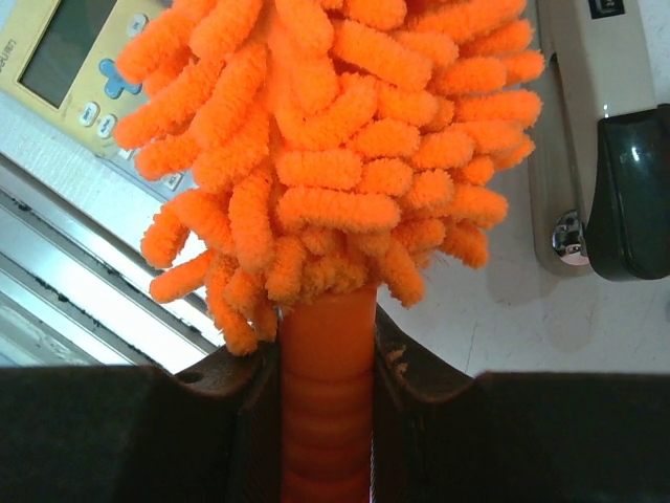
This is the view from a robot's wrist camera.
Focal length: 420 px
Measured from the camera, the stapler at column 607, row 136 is 6 inches away.
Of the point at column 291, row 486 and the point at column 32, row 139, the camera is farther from the point at column 32, row 139.
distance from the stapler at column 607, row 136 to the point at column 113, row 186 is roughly 9 inches
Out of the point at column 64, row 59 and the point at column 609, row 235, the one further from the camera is the point at column 64, row 59.
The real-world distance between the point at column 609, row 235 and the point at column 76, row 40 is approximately 10 inches.
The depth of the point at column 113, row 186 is 8 inches.
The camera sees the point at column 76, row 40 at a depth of 8 inches.
